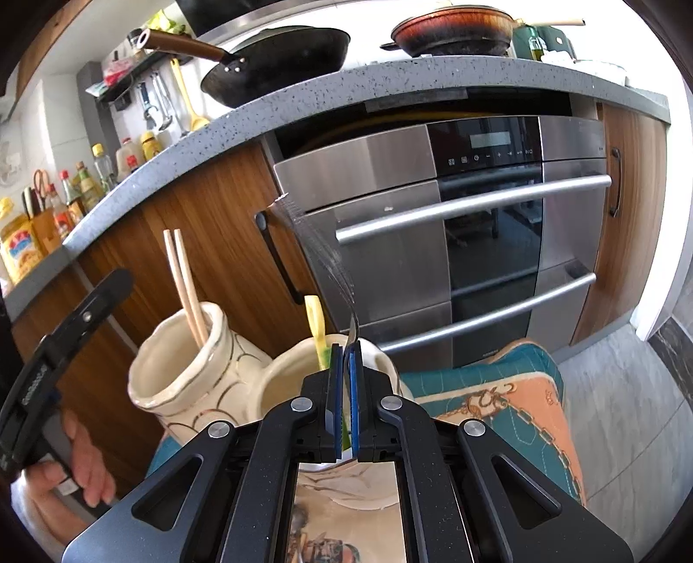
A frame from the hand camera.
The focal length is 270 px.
In this photo, of pixel (529, 320) and pixel (429, 429), the more distant one is pixel (529, 320).
In camera coordinates, pixel (336, 187) has a depth of 321 millimetres.
The distance from pixel (404, 349) to pixel (529, 320) is 300 millimetres.
From the lens, pixel (404, 349) is about 441 millimetres away.
